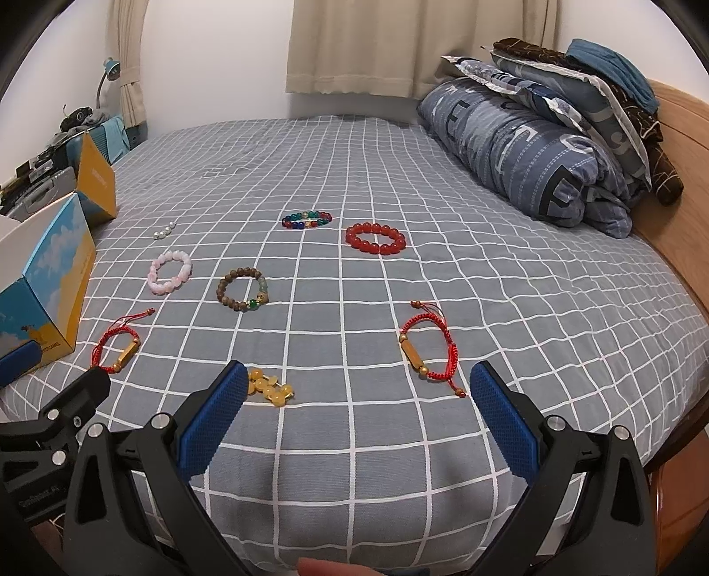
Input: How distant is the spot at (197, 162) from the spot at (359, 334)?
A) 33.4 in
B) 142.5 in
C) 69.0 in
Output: A
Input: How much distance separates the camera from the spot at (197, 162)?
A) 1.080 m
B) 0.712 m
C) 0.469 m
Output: B
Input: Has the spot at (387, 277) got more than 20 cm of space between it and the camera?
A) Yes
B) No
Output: A
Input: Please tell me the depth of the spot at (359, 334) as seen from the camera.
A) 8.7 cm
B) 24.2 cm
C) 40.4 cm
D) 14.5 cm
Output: B
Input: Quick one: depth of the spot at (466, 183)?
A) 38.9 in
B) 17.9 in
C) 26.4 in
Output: C
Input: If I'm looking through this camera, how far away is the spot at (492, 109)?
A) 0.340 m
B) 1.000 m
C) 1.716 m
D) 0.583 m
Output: D
